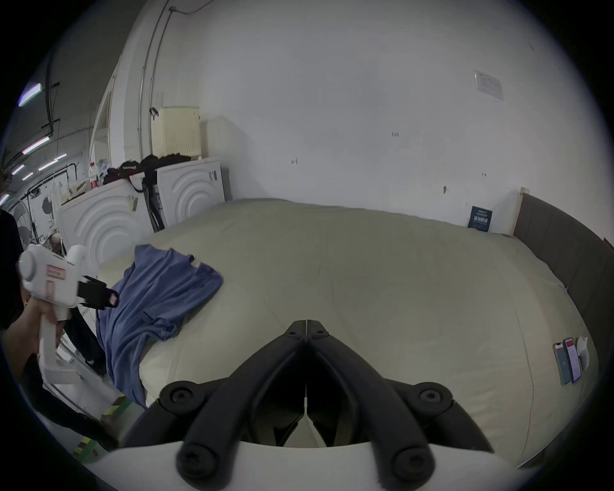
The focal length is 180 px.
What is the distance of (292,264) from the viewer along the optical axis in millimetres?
494

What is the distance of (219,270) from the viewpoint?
46.9 cm

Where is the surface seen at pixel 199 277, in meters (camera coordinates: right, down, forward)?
(-0.270, 0.081, 0.400)

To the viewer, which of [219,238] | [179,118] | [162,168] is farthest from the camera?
[179,118]

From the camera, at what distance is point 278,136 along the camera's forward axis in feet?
3.620

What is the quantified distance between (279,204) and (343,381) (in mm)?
1067

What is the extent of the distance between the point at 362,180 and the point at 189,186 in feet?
3.694

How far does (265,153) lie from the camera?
3.926 ft

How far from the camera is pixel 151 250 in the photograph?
0.542 metres

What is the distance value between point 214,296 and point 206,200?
105.5 cm

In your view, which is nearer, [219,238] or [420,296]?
[420,296]

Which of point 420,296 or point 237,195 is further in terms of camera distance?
point 237,195

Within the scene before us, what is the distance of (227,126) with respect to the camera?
119.8 centimetres

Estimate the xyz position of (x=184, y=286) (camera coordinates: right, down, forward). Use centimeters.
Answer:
(-29.5, 9.8, 36.8)

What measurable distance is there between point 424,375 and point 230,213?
1023 mm

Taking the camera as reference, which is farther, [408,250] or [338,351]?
[408,250]

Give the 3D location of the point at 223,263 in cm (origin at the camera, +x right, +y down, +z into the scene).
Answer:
(-24.9, 5.2, 50.0)

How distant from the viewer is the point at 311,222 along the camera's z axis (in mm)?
779

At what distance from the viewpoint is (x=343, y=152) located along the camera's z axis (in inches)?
39.51

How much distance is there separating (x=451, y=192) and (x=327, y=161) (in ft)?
2.633

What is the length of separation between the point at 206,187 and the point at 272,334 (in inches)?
48.49

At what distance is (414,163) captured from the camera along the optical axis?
0.867 m

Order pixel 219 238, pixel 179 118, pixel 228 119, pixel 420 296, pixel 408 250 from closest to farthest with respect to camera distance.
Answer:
pixel 420 296, pixel 408 250, pixel 219 238, pixel 179 118, pixel 228 119
